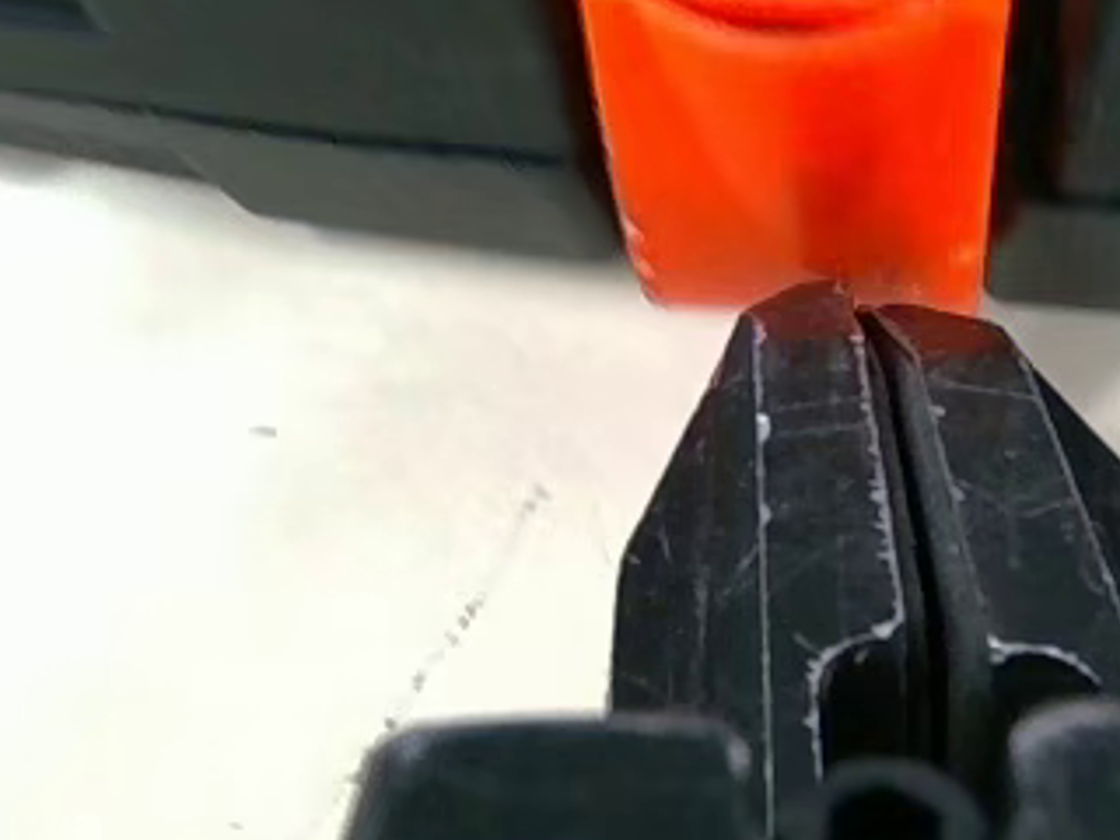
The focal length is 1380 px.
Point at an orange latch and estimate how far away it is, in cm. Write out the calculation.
Position in the image: (799, 117)
Edge pixels: (595, 93), (997, 109)
Size in the image = sqrt((997 - 595)^2 + (109 - 93)^2) = 402 px
Physical size: about 2.6 cm
Depth = focal length * physical size / size in the image = 1380 * 2.6 / 402 = 8.9 cm
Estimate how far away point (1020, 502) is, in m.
0.071
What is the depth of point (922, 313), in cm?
10.2
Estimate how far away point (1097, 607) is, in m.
0.064
